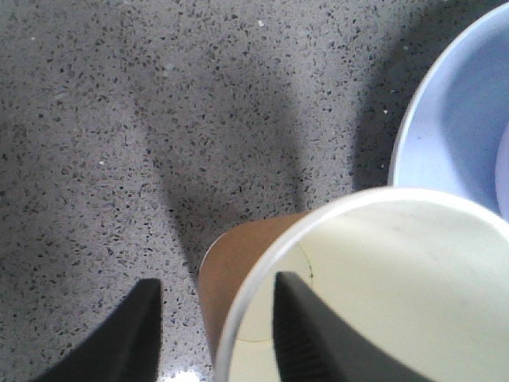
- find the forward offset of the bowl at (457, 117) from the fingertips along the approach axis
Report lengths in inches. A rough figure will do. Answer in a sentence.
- The remaining forward travel before the fingers are even with the bowl at (457, 117) is 5 in.
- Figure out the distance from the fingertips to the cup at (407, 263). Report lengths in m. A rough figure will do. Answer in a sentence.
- The gap between the jaw tips and the cup at (407, 263) is about 0.07 m.
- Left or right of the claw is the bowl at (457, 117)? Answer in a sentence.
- The bowl at (457, 117) is positioned to the gripper's right.
